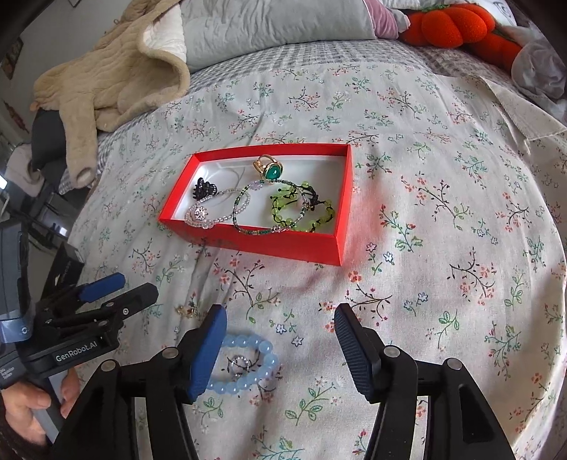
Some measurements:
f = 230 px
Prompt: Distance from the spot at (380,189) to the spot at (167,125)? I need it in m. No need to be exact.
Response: 0.48 metres

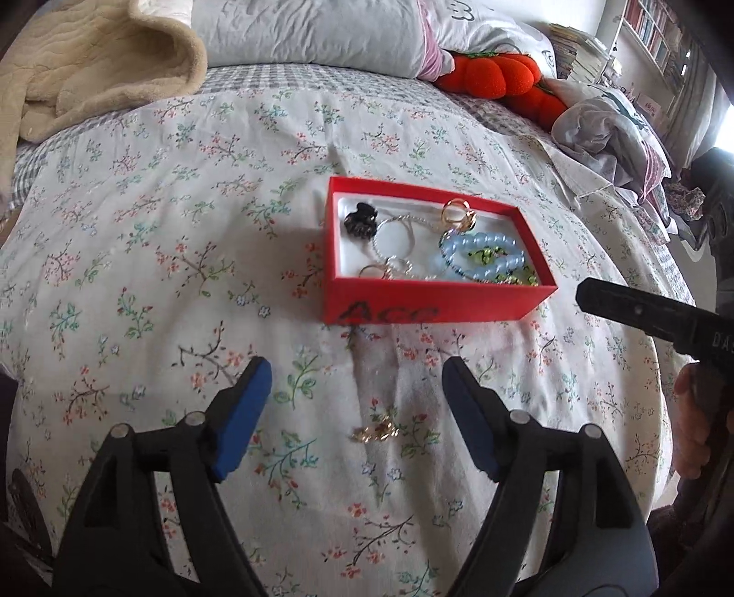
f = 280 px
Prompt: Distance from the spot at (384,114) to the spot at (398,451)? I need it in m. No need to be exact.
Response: 0.42 metres

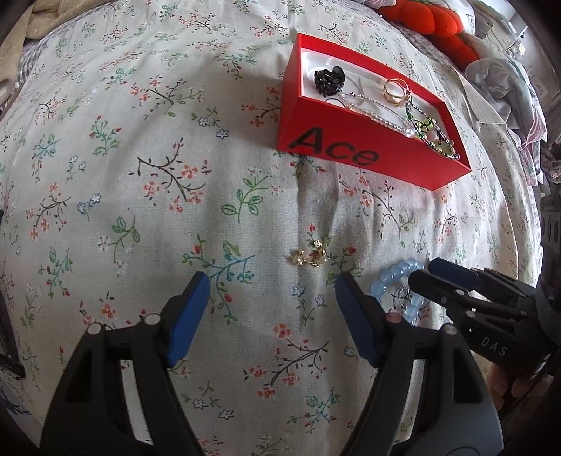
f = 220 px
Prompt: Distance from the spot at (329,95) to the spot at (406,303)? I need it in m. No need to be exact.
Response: 0.17 metres

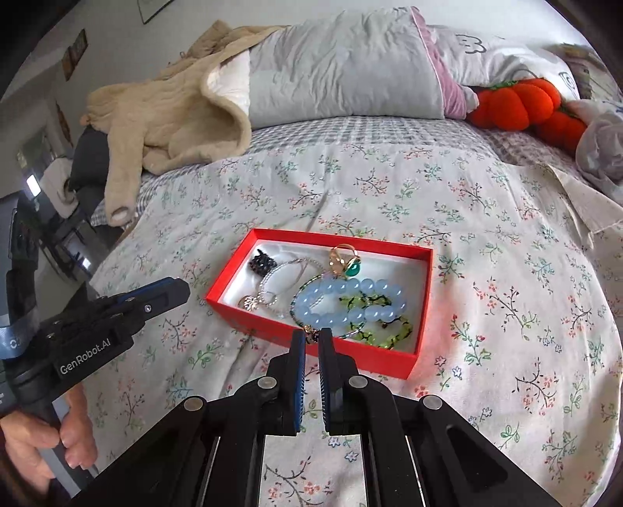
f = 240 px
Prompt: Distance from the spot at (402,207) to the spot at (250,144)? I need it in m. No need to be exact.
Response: 0.42 metres

